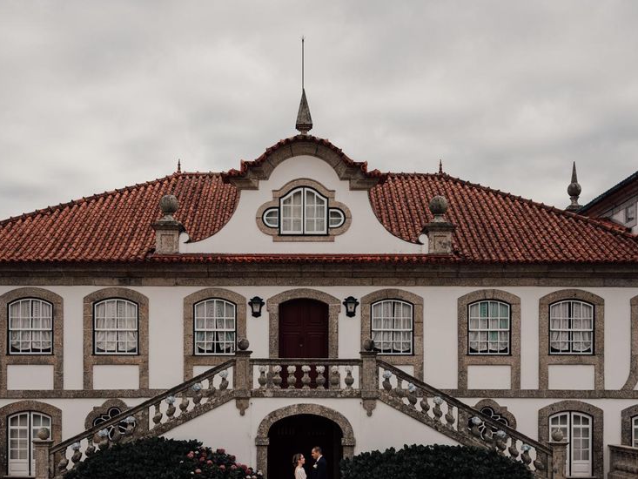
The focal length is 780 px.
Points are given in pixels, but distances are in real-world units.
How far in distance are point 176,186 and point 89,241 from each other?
3704 millimetres

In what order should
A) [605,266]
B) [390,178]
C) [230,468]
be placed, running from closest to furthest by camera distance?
1. [230,468]
2. [605,266]
3. [390,178]

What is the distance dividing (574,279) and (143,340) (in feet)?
34.5

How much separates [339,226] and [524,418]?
6.37 meters

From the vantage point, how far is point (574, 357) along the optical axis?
18.8 m

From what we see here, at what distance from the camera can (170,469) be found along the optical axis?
15.0 metres

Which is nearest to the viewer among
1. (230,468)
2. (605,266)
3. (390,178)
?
(230,468)

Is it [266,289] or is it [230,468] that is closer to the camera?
[230,468]

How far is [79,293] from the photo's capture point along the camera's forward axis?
737 inches

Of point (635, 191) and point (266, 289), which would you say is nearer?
point (266, 289)

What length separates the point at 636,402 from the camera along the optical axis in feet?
61.6

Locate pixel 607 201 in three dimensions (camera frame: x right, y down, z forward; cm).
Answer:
(935, -123, 2539)

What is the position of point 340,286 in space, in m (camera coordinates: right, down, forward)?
(0.52, 1.14, 18.73)

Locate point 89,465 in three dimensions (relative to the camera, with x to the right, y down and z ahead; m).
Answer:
(-4.53, 4.45, 15.19)

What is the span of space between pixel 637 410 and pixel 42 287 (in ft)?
48.0

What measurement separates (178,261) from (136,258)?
105 cm

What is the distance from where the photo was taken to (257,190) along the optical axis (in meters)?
18.8

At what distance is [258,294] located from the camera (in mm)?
18724

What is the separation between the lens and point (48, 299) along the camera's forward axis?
1868 centimetres

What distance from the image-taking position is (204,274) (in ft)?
61.1

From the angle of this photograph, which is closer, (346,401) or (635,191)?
(346,401)

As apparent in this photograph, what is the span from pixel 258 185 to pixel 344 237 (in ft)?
7.98

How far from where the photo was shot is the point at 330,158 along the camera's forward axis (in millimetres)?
18760
